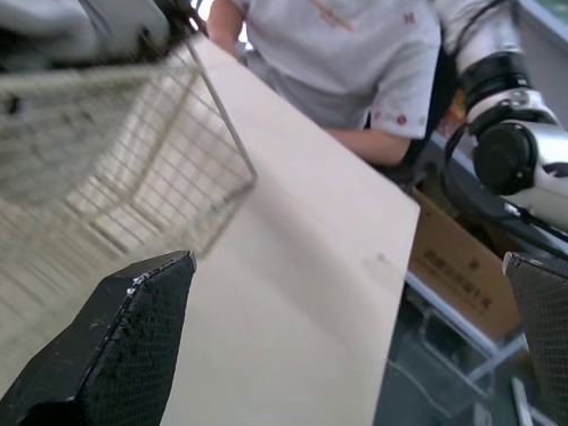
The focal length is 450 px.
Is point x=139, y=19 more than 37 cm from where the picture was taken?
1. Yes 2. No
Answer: 2
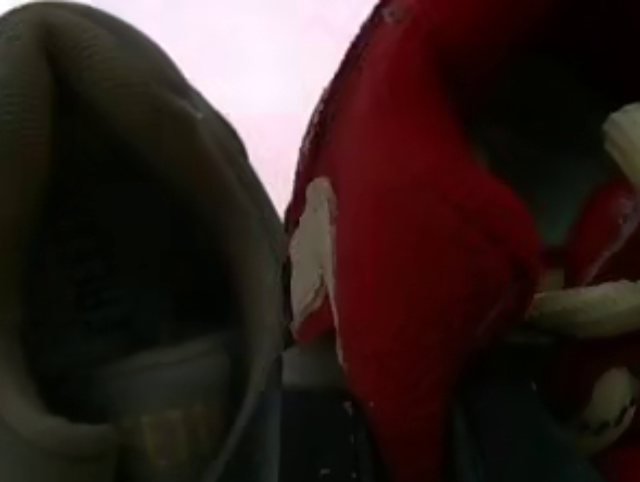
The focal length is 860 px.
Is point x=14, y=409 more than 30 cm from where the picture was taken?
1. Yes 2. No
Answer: 2
